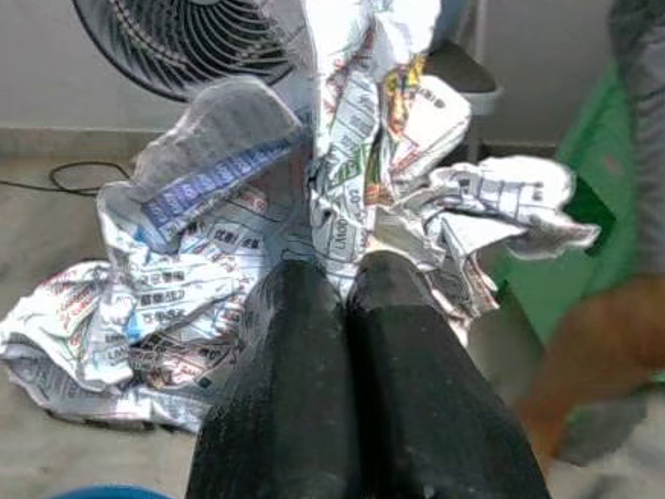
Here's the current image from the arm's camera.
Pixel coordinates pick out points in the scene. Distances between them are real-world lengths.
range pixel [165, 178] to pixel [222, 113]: 1.8 centimetres
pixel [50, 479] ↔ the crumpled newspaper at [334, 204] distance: 89.9 centimetres
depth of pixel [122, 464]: 86.3 centimetres
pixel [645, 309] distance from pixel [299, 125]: 64.4 centimetres
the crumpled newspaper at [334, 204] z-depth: 9.2 centimetres
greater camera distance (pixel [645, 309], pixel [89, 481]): pixel [89, 481]
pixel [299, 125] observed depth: 10.3 centimetres
